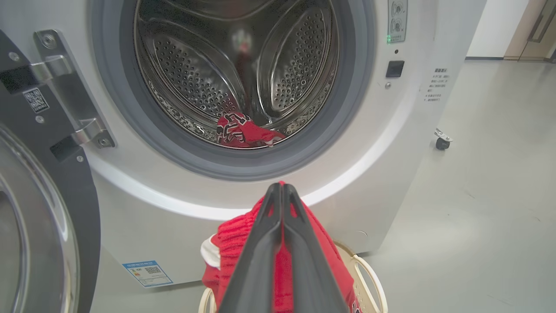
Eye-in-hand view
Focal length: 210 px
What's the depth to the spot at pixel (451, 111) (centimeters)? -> Maybe 125.8 centimetres.
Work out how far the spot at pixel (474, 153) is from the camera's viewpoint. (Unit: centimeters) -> It's about 90.1 centimetres away.
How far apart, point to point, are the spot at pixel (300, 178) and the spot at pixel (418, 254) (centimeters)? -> Around 42.8 centimetres.
